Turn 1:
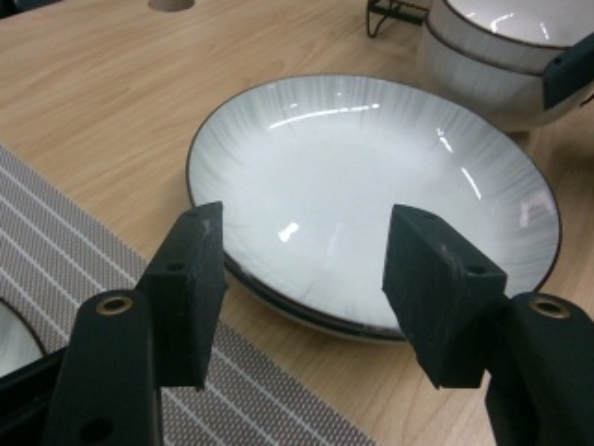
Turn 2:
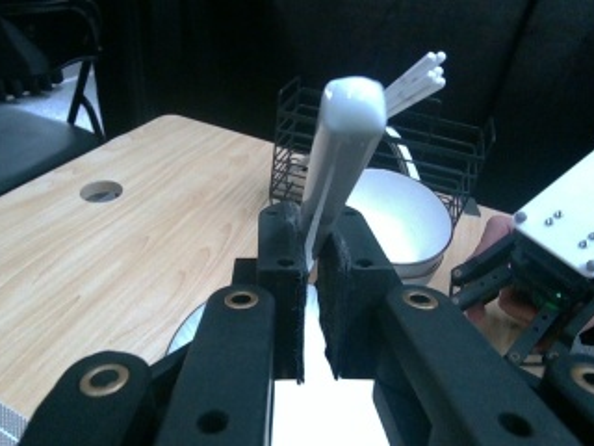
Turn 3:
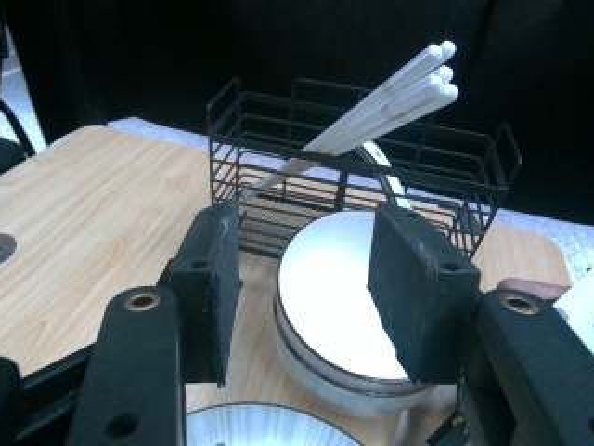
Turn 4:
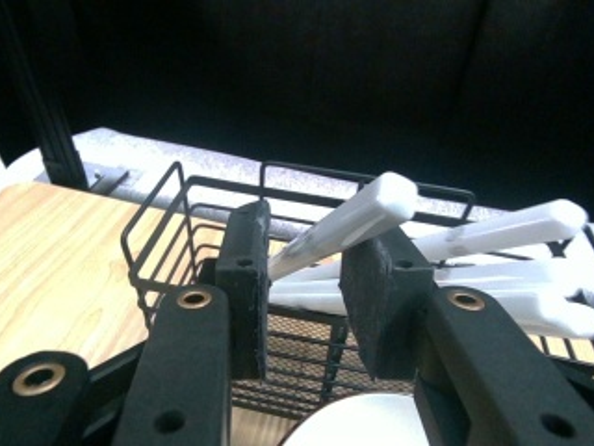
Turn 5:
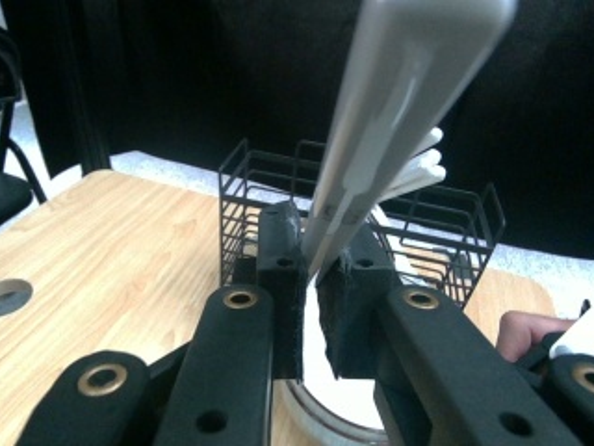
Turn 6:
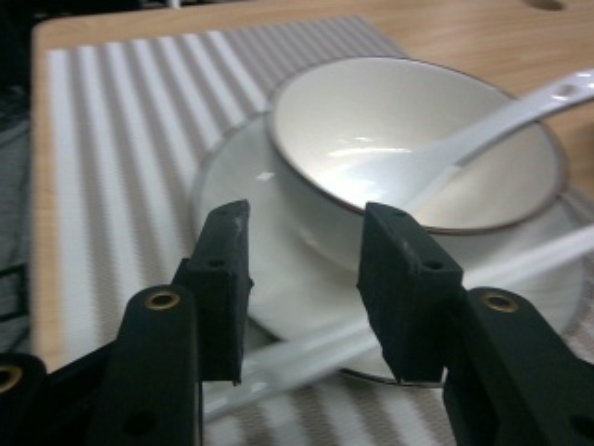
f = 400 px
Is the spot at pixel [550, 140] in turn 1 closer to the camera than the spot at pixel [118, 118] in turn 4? yes
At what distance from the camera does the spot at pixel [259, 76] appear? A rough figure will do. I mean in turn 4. about 1.14 m
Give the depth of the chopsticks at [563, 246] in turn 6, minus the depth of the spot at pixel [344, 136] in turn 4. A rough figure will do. -1.01 m
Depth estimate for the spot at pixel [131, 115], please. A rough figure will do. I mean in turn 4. about 1.35 m
